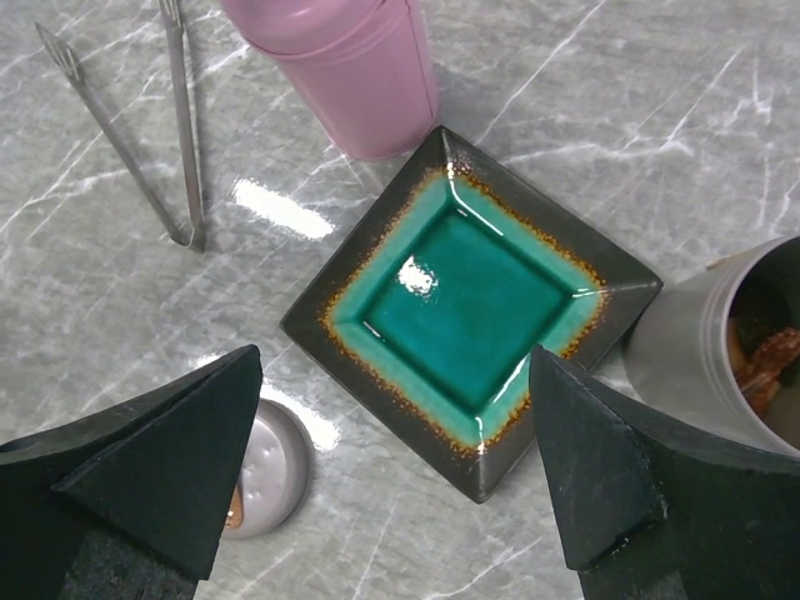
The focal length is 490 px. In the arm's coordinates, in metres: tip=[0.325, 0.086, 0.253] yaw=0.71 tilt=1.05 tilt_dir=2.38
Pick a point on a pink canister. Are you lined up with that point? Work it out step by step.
Pink canister: pixel (354, 56)
Spot straight below the gripper: (456, 371)
Error right in the image ≈ -0.045 m
Error up in the image ≈ 0.179 m
Image right, in the arm's axes = (cos(yaw), sin(yaw)) = (cos(0.71), sin(0.71)) = (0.758, 0.652)
Image up, in the arm's axes = (-sin(yaw), cos(yaw)) = (-0.652, 0.758)
Move = error right × image right + error up × image up = -0.045 × (0.758, 0.652) + 0.179 × (-0.652, 0.758) = (-0.151, 0.106) m
New position = tip + move = (0.325, 0.086) + (-0.151, 0.106) = (0.174, 0.192) m
Length of the move = √((-0.151)² + 0.106²) = 0.184 m
Lined up (within 0.02 m)? 0.184 ≥ 0.02, so no
